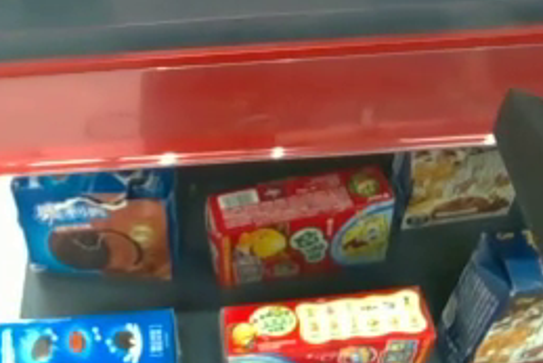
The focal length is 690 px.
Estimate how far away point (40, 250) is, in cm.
62.6
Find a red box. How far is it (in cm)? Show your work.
Location: (311, 347)
Opposite edges: (226, 356), (435, 333)
Span in pixels = sqrt((435 - 226)^2 + (356 - 333)^2) = 210 px
Actual span ≈ 15.5 cm
Depth = focal length * actual span / span in pixels = 690 * 15.5 / 210 = 50.9 cm
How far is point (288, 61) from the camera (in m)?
0.246
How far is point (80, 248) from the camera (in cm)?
62.5
